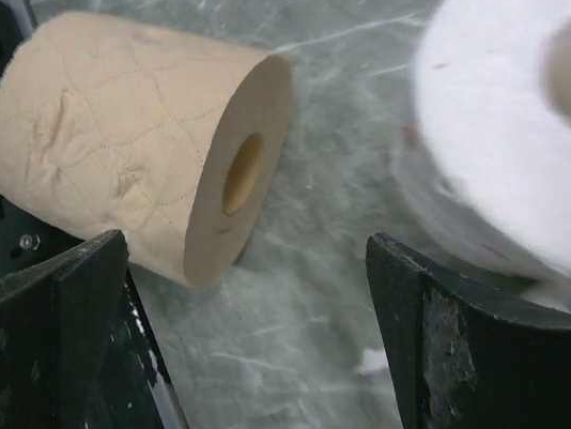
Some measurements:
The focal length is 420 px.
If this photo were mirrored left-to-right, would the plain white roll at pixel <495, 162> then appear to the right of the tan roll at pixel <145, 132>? No.
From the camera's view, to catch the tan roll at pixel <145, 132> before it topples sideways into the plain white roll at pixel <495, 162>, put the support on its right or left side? Right.
